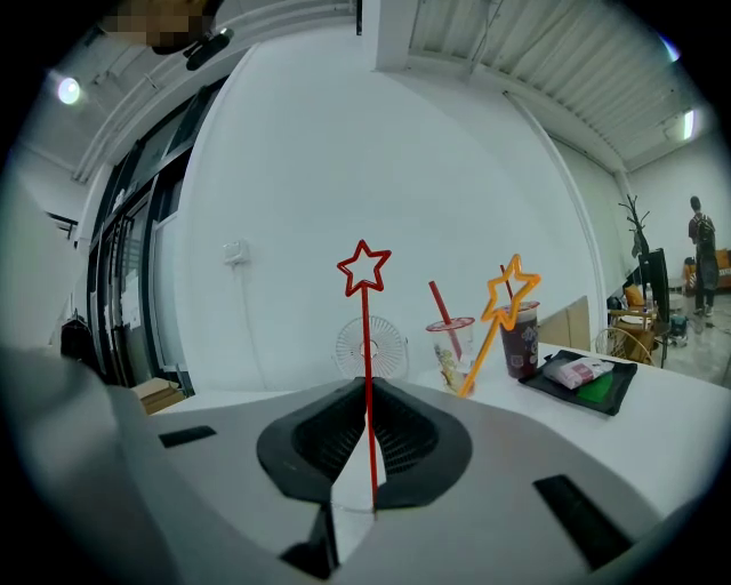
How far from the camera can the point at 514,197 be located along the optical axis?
60.7 centimetres

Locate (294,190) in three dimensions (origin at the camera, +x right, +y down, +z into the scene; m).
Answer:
(-0.280, -0.389, 0.561)

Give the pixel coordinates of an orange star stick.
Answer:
(499,309)

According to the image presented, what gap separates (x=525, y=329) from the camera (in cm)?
23.5

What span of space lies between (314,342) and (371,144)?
803mm

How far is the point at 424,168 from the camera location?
23.18 inches

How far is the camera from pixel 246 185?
0.556 metres

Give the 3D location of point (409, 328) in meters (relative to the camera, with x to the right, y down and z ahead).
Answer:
(0.131, 0.113, 0.543)

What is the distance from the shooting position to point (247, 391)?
0.510m

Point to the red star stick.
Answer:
[366, 326]

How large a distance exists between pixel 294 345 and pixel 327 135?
863 millimetres

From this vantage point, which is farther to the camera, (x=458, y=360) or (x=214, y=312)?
(x=214, y=312)

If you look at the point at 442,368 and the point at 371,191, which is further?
the point at 371,191

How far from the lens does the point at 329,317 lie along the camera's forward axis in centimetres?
53.8

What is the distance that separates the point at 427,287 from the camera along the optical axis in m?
0.556

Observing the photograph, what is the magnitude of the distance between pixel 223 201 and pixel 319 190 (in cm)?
43.6

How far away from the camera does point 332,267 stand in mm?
548

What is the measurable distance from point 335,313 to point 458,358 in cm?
38.1
